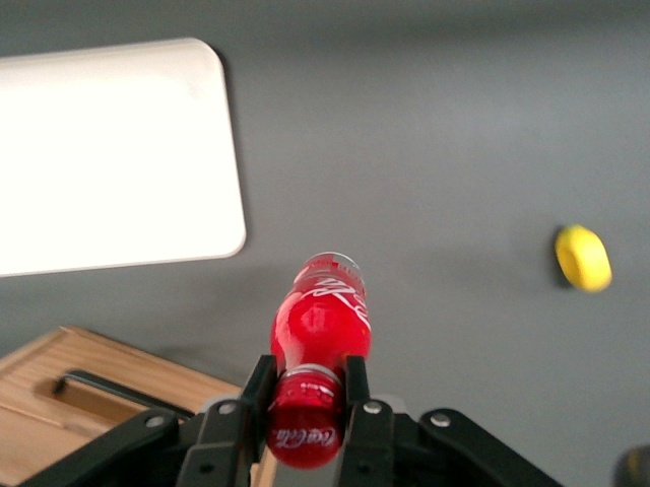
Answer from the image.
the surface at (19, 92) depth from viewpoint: 491 mm.
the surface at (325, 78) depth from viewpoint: 486 mm.
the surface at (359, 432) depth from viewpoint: 95 mm.
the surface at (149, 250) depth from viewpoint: 530 mm.
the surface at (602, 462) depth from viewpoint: 594 mm.
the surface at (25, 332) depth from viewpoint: 558 mm.
